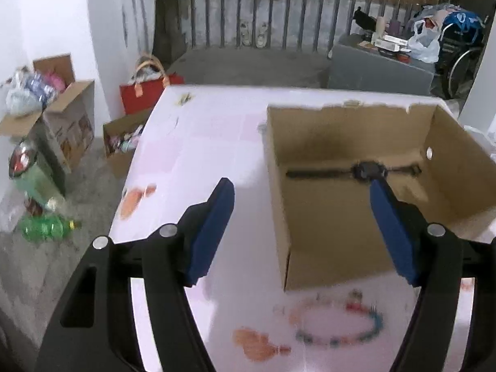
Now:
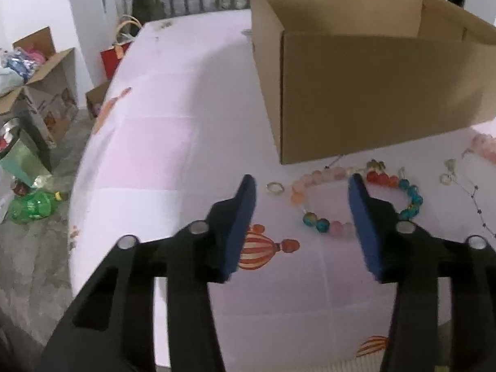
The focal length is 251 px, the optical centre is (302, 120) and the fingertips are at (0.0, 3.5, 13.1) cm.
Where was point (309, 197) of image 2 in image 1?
[301, 319]
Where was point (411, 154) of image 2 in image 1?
[386, 284]
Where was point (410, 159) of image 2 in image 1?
[384, 289]
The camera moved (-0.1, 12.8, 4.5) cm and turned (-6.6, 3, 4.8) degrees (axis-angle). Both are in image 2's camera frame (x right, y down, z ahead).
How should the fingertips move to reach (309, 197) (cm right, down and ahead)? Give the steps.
Match in image 1: (301, 319)
Lens distortion: too large to triangulate
Estimated depth: about 18.3 cm
Right of the camera: about 0.5 cm
Down from the camera: about 5.8 cm
From the fingertips = (right, down, depth) - fingertips = (0.5, 5.8, 18.3) - (0.0, 3.5, 13.1) = (0.5, 2.3, 5.2) cm
Would the fingertips close on that exact spot? no
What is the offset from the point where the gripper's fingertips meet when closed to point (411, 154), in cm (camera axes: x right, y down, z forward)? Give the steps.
Match in image 1: (386, 284)
Lens distortion: too large to triangulate
Estimated depth: about 22.2 cm
Right of the camera: about 10.4 cm
Down from the camera: about 3.2 cm
From the fingertips = (right, down, depth) - fingertips = (10.4, 3.2, 22.2) - (0.0, 3.5, 13.1) = (10.4, -0.3, 9.1) cm
Would the fingertips close on that exact spot? no
